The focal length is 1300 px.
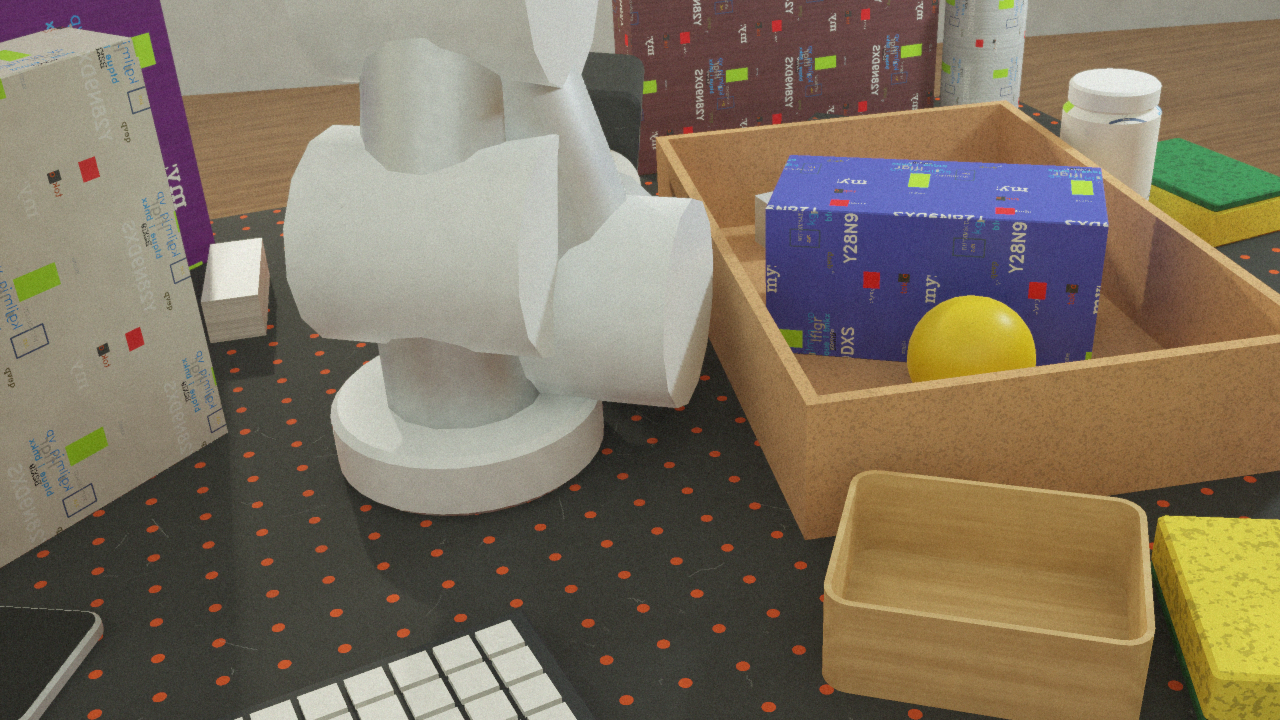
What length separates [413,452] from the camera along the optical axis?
2.107 feet

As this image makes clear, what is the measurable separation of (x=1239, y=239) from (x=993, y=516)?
1.396 ft

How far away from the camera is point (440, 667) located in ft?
1.76

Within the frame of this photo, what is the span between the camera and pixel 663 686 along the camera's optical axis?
1.768ft

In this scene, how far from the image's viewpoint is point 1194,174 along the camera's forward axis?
2.998 feet

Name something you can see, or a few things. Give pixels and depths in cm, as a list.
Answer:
- block (236, 290): 83.4 cm
- sponge (1214, 193): 88.2 cm

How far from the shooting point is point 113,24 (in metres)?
0.84

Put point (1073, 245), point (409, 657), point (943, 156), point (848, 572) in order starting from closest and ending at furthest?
1. point (409, 657)
2. point (848, 572)
3. point (1073, 245)
4. point (943, 156)

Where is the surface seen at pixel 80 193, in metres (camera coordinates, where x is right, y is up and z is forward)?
(-0.268, 0.080, 0.622)

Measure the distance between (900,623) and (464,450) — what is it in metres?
0.24

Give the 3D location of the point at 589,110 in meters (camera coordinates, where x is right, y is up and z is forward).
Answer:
(-0.025, 0.124, 0.646)

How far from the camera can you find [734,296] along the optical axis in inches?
28.10

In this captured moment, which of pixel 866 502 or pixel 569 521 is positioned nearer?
pixel 866 502

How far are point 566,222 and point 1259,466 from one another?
0.37m

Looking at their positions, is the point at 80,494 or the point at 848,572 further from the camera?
the point at 80,494

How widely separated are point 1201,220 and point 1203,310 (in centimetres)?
19.3

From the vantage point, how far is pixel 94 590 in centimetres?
61.5

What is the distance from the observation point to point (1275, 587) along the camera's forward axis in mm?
527
